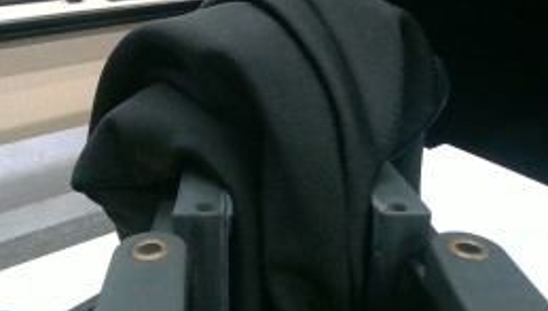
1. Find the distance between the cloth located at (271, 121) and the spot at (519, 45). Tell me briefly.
120.6 cm
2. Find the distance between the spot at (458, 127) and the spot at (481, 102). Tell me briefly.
10.8 cm
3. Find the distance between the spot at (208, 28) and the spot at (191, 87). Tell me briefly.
1.2 cm
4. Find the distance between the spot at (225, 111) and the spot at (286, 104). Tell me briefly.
1.4 cm
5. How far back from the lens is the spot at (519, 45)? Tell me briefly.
Somewhere near 111.2 cm.
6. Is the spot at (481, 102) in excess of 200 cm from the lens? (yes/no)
No
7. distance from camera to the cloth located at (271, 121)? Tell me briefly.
It's 8.3 cm away.
